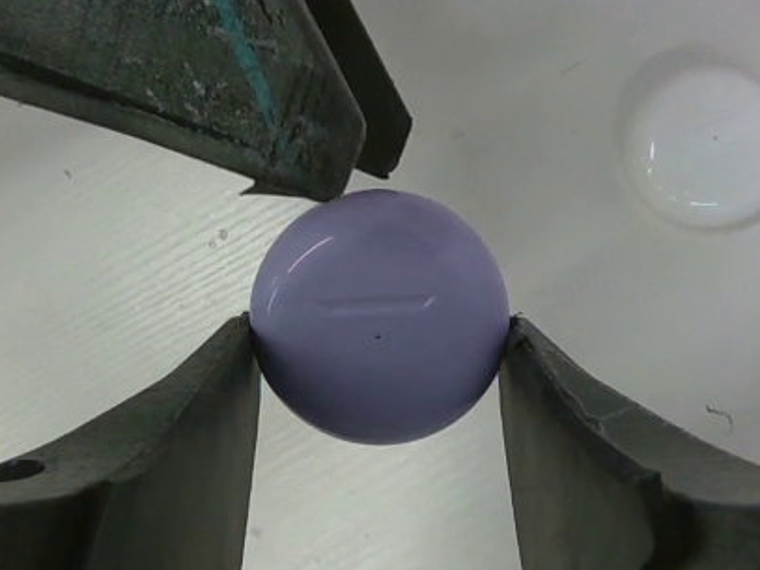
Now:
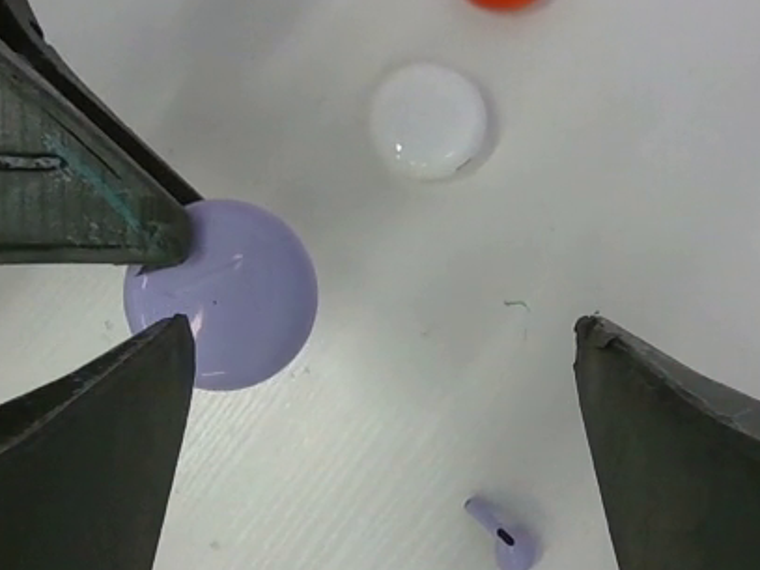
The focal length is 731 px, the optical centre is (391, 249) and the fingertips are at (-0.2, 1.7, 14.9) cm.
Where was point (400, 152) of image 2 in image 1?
[651, 166]
